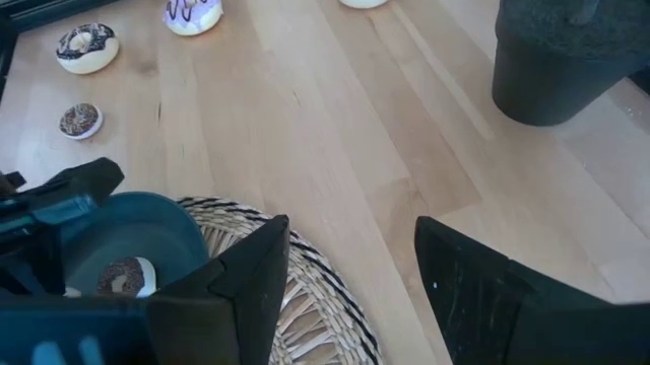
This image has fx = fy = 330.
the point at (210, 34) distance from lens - 46.7 centimetres
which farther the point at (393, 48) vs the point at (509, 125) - the point at (393, 48)
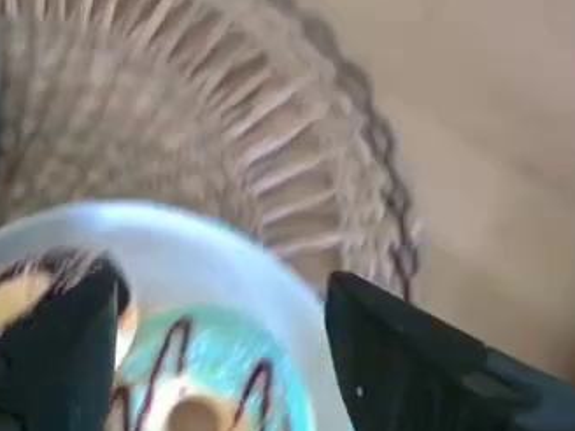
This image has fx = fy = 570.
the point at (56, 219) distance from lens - 21.1 centimetres
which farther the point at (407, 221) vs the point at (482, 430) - the point at (407, 221)
